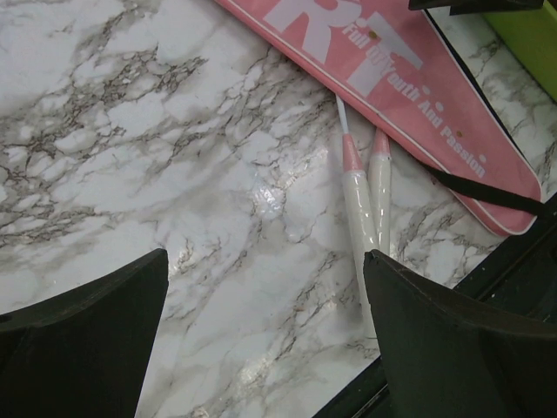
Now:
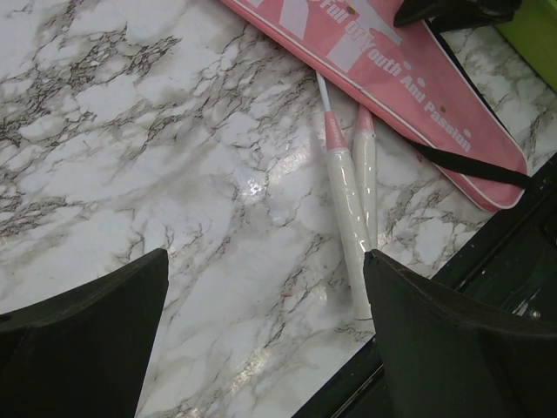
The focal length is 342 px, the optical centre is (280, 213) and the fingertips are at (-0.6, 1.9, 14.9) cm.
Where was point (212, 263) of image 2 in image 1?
[229, 275]
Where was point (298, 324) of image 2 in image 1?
[308, 338]
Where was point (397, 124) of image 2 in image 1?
[412, 148]
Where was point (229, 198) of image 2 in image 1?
[247, 213]
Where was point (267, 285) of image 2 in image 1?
[281, 299]
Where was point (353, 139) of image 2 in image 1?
[369, 161]
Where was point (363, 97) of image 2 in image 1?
[380, 121]
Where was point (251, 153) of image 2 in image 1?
[270, 171]
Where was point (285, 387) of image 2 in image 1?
[293, 400]
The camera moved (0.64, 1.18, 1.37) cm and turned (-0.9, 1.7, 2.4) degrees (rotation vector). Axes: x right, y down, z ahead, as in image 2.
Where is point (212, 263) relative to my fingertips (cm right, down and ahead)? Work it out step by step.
Same point in image 1: (229, 275)
Lens distortion: small
Corrected for the turn = (229, 275) rotated by (0.9, -1.7, -2.4) degrees = (221, 272)
Parallax in x = 221 - 212 = 9 px, too small to triangulate
Depth by eye ≈ 33.4 cm
Right of the camera = (x - centre x) × depth / focal length = (212 - 280) × 33.4 / 342 = -6.6 cm
Down from the camera = (y - centre y) × depth / focal length = (263 - 213) × 33.4 / 342 = 4.9 cm
From the fingertips = (right, down, depth) - fingertips = (-6.6, 4.9, 33.4) - (-0.6, 1.9, 14.9) = (-6.0, 3.0, 18.5) cm
If I closed now, would that point be between the fingertips? no
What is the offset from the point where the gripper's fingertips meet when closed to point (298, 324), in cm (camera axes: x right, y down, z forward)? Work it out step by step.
Same point in image 1: (308, 338)
Lens distortion: small
Corrected for the turn = (308, 338) rotated by (0.9, -1.7, -2.4) degrees = (303, 331)
Parallax in y = 331 - 324 = 7 px, too small to triangulate
Depth by eye ≈ 34.0 cm
Right of the camera = (x - centre x) × depth / focal length = (298 - 280) × 34.0 / 342 = 1.8 cm
Down from the camera = (y - centre y) × depth / focal length = (324 - 213) × 34.0 / 342 = 11.0 cm
From the fingertips = (right, down, depth) - fingertips = (1.8, 11.0, 34.0) - (-0.6, 1.9, 14.9) = (2.4, 9.1, 19.1) cm
If I closed now, would that point be between the fingertips? no
